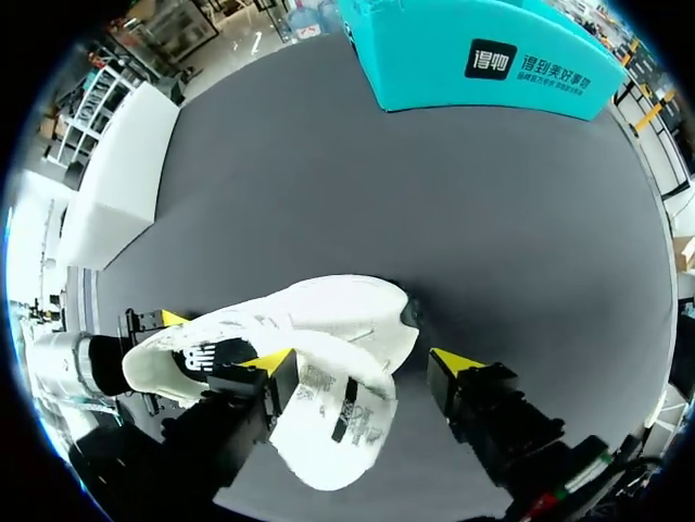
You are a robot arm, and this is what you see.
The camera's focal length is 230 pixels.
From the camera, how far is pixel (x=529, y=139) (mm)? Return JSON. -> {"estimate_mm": 196}
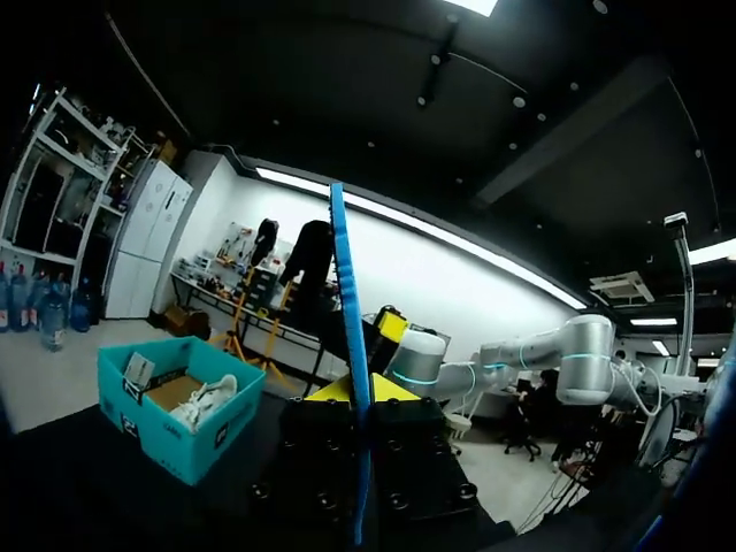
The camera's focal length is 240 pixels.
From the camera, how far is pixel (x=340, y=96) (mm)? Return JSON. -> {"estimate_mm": 2131}
